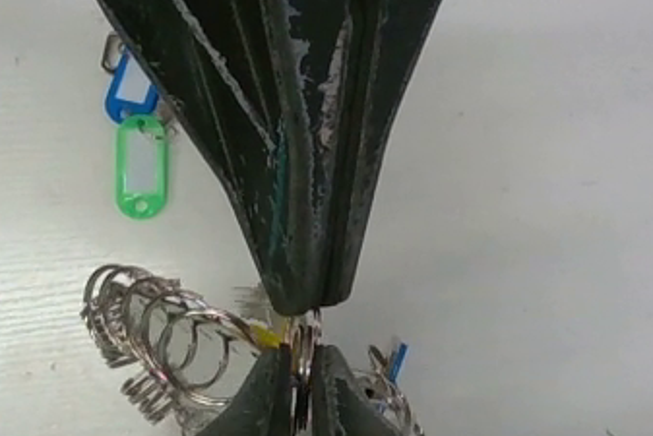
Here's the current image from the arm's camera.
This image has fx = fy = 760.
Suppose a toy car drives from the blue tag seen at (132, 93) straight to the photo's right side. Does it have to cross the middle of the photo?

yes

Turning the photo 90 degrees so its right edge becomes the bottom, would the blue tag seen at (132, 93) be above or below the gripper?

above

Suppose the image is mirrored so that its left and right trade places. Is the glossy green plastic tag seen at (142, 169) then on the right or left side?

right

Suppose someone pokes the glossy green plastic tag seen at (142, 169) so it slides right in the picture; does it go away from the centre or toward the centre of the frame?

toward the centre

